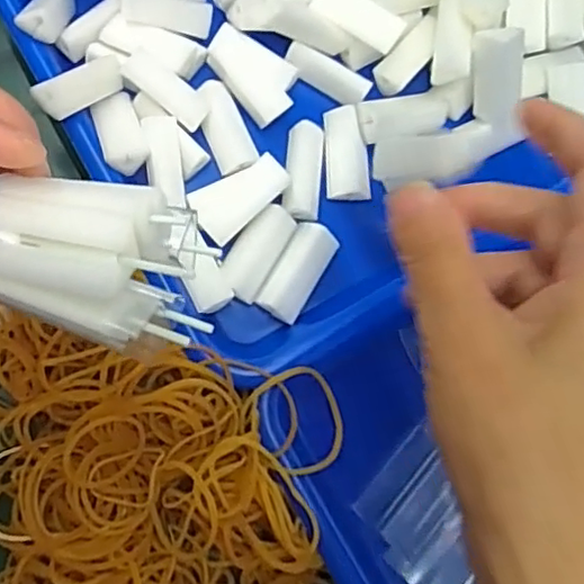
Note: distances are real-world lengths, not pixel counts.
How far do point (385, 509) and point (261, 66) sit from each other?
0.686 ft

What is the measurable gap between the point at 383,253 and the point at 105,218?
180mm

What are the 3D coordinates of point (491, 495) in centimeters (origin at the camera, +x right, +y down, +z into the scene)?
(4.5, 4.5, 17.6)

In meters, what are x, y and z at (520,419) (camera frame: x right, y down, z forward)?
(0.053, 0.028, 0.177)

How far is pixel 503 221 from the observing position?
0.802 feet

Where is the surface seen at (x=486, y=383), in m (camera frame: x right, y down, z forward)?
(0.047, 0.021, 0.183)

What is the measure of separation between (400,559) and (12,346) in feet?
0.602

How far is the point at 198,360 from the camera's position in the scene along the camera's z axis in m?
0.281

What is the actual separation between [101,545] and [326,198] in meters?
0.179

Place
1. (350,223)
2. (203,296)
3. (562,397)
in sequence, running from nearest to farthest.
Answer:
(562,397), (203,296), (350,223)

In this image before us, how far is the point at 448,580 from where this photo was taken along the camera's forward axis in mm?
307

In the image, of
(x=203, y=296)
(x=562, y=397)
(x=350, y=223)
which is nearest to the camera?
(x=562, y=397)

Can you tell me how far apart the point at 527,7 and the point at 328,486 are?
252 mm

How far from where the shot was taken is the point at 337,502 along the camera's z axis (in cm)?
30.9

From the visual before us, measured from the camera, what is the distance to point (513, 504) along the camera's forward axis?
6.82 inches

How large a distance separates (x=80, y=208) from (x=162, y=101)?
14.6 centimetres

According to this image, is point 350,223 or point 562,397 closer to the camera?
point 562,397

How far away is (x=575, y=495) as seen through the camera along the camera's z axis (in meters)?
0.172

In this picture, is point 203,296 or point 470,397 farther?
point 203,296

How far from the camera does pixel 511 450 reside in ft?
0.578

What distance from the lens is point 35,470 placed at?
276mm

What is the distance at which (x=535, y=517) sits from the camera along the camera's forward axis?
172 mm
